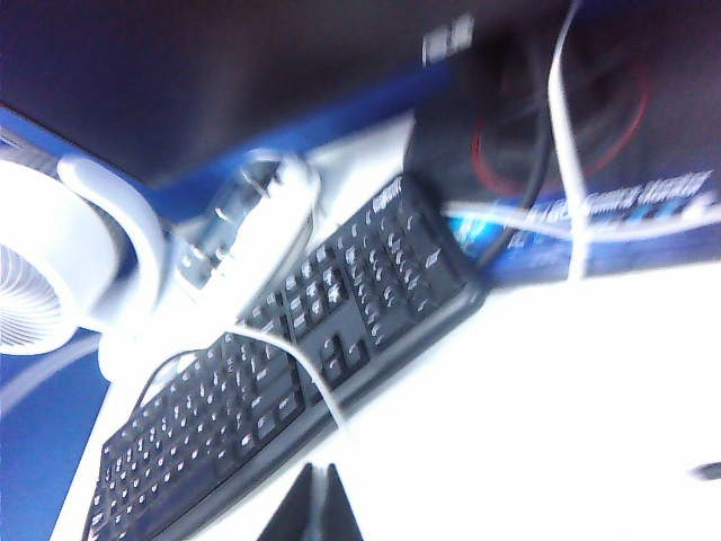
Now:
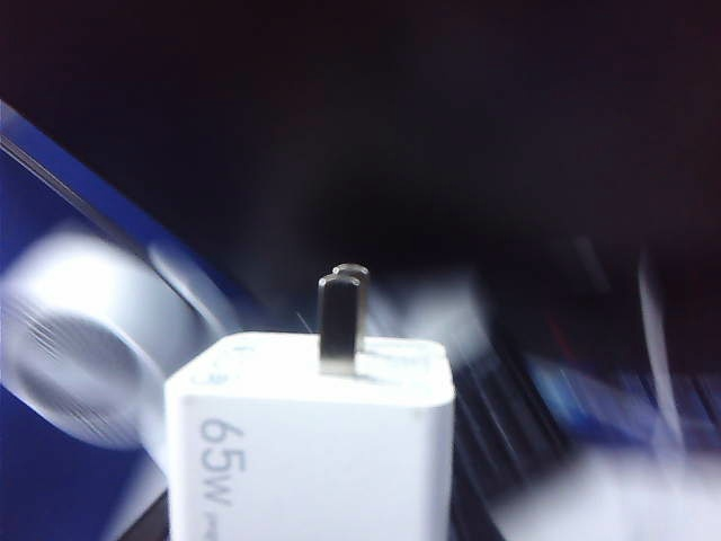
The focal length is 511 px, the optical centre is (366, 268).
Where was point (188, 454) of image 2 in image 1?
moved
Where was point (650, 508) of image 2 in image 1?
[567, 326]
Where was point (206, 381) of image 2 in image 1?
moved
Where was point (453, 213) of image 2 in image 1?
out of view
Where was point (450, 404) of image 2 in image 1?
moved
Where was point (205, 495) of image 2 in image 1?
moved
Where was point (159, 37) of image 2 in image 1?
out of view
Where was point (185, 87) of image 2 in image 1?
out of view
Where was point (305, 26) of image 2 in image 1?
out of view
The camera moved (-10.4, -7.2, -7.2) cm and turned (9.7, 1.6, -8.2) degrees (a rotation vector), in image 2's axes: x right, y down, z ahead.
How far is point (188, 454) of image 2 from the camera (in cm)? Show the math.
In image 1: it moved, so can't triangulate
Depth ~ 8.0 cm
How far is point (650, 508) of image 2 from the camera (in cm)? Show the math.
In image 1: (567, 326)
Lens distortion: small
With the camera's turn undone = (567, 326) rotated by (-9.7, -1.6, 8.2) degrees = (541, 443)
Disparity in x = 541 - 650 = -109 px
Pixels from centre = 541 - 366 = 175 px
Depth = (focal length * move right - pixels from centre * move ahead) / disparity = (511 * (-10.4) - 175 * (-7.2)) / (-109) = (-5314.4 - (-1260)) / (-109) = -4054.4 / (-109) = 37.2 cm
